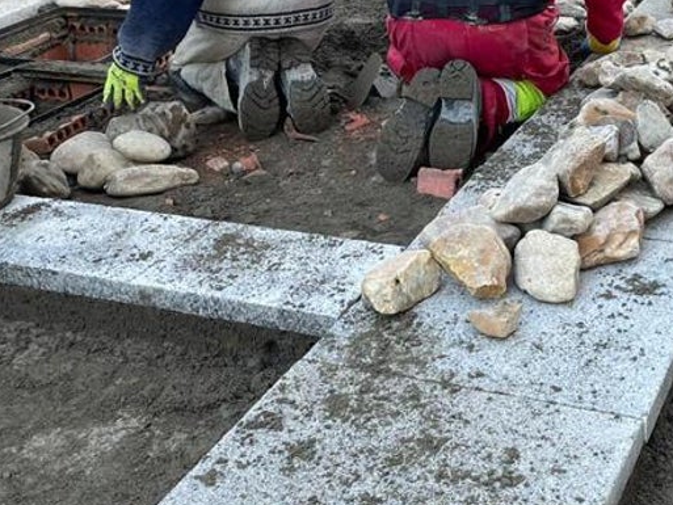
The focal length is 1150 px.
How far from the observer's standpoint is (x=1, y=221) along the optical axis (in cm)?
322

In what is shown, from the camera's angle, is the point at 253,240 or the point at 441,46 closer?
the point at 253,240

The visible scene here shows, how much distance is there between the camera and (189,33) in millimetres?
4205

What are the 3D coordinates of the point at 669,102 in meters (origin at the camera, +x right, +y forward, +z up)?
(0.95, 3.21, 0.43)

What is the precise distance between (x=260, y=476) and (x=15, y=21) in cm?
391

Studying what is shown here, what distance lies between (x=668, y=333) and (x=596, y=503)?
1.86 ft

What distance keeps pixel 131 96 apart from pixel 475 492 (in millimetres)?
2310

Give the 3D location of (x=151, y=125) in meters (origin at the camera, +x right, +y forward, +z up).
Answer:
(-0.61, 3.90, 0.42)

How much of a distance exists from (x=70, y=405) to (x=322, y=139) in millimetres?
1660

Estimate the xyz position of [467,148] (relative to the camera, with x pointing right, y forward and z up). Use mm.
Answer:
(394, 3431, 311)

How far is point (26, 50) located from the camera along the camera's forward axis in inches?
204

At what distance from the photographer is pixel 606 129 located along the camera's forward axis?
2842 millimetres

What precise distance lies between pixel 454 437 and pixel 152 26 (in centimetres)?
213

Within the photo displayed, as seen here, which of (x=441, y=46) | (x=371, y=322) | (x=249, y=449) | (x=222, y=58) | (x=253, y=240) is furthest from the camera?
(x=222, y=58)

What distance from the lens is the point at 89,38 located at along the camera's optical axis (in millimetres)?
5558

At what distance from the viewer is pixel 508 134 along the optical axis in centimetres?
374

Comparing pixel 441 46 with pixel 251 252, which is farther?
pixel 441 46

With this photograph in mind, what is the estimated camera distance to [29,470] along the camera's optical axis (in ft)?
8.02

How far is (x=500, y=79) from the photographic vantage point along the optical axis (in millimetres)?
3604

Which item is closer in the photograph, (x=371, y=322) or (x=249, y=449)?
(x=249, y=449)

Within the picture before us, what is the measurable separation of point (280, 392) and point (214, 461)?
0.23 m

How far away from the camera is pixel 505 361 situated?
2.30m

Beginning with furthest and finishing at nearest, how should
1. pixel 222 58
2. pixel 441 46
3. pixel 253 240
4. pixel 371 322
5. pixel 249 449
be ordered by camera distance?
1. pixel 222 58
2. pixel 441 46
3. pixel 253 240
4. pixel 371 322
5. pixel 249 449
